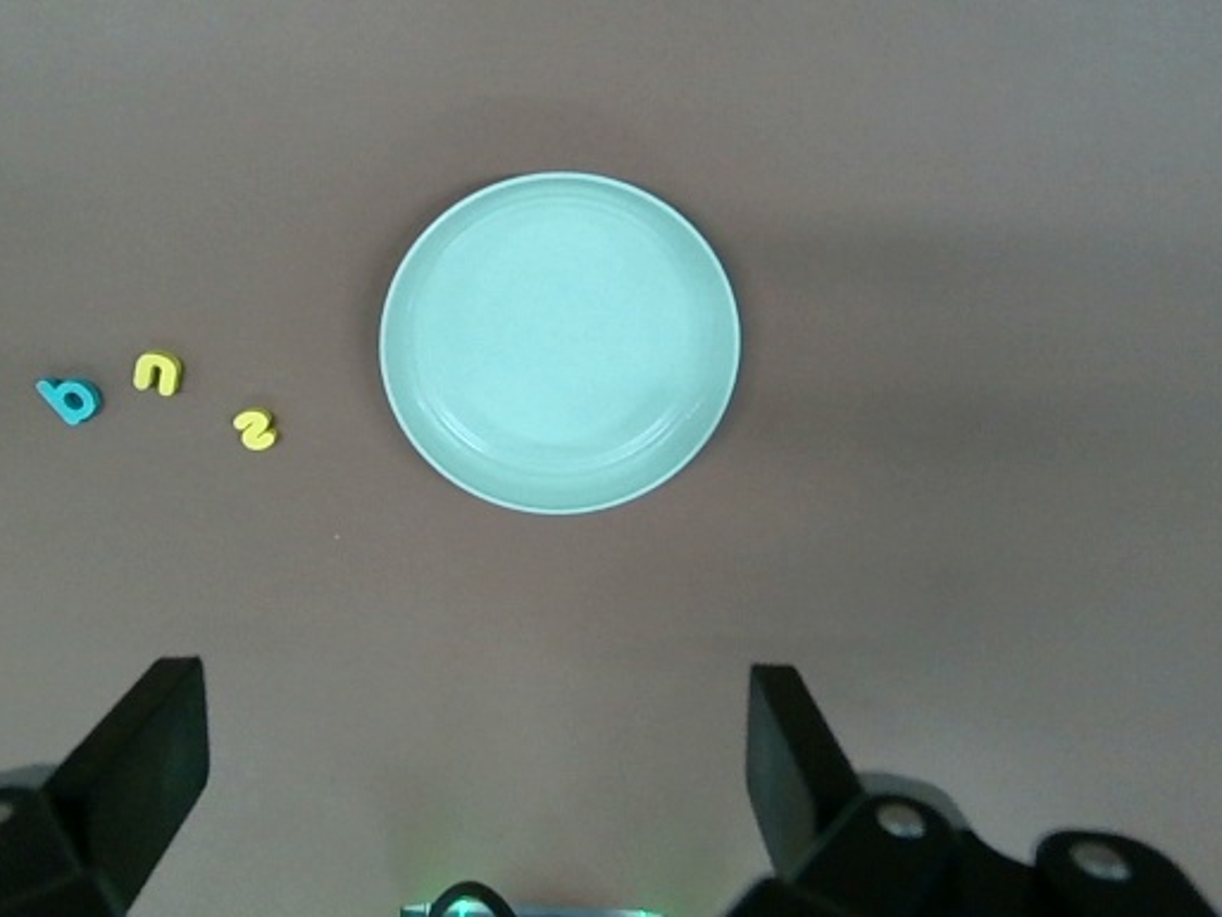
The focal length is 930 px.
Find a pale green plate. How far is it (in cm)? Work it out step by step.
Location: (563, 339)
Endpoints: (379, 344), (742, 344)
Span in pixels = 742 - 379 = 363 px
Physical span: about 19.9 cm
Depth = focal length * physical span / span in pixels = 930 * 19.9 / 363 = 51.0 cm
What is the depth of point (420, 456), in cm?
55.5
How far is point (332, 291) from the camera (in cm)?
52.3
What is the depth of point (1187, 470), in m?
0.557
